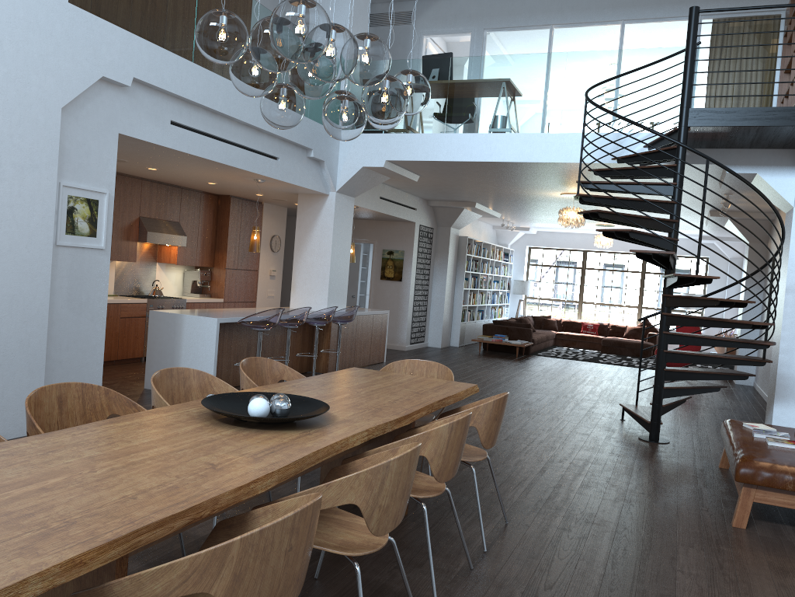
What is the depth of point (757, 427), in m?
5.595
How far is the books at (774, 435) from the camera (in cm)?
529.6
